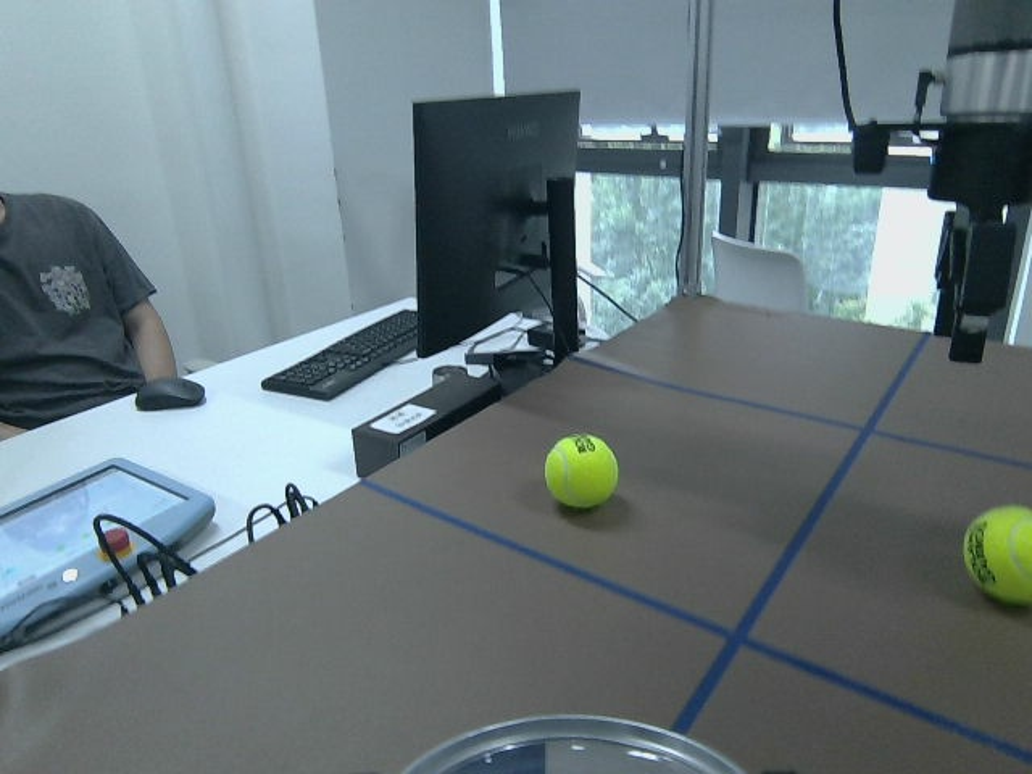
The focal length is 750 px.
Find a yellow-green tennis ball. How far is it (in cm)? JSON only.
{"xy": [997, 539], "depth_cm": 54.8}
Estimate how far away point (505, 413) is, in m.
0.904
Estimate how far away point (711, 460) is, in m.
0.785
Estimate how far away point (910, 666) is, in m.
0.507
